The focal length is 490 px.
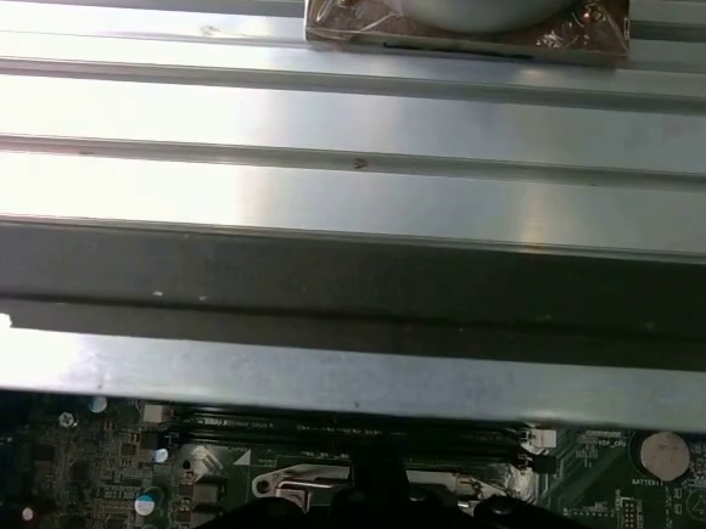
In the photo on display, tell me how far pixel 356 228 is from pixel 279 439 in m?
0.10

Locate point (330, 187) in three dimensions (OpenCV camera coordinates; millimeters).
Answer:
(-11, -37, 234)

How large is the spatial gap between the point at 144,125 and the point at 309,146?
82mm

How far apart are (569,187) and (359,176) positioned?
0.10 metres

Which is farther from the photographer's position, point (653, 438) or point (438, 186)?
point (438, 186)

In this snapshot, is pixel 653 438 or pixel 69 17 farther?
pixel 69 17

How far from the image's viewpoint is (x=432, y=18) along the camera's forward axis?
23.1 cm

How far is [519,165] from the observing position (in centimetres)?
23.6

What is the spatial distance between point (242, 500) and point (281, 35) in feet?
0.71

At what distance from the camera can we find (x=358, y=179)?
235 mm

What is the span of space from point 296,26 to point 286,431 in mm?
195

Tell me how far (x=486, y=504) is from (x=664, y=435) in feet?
0.42

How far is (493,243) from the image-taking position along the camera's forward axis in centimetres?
22.8

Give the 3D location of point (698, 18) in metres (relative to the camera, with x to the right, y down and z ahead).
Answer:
(0.174, -0.124, 0.247)

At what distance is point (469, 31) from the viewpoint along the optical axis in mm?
234

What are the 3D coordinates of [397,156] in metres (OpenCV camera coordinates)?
(0.022, -0.053, 0.238)

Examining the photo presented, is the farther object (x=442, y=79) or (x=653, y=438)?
(x=442, y=79)

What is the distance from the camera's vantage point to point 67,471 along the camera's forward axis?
19.0 cm

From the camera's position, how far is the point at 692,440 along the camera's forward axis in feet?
0.64

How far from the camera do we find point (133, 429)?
0.19 metres

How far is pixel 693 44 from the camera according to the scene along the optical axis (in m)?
0.25
